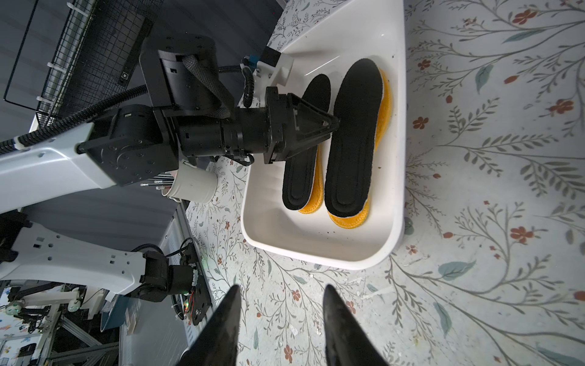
Input: How much up or down, in tool terms, separates the jaws' aim from the black insole at (358, 101)?
Output: 49 mm up
Input: Still short of the black insole at (358, 101) after the jaws advance 500 mm straight ahead? Write 1 for yes and 0 for no.
Output: 0
Input: The black insole at (358, 101) - right of the hand or not? Write 1 for yes and 0 for no.
Output: 1
